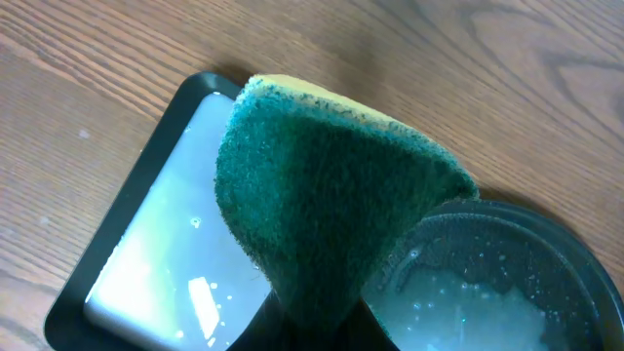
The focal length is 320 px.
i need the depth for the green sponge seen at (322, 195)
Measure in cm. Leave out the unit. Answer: 6.4
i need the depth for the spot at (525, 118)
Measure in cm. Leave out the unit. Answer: 34.1
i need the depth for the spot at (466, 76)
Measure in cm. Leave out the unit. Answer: 33.5
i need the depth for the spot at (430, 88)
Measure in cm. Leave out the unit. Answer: 33.2
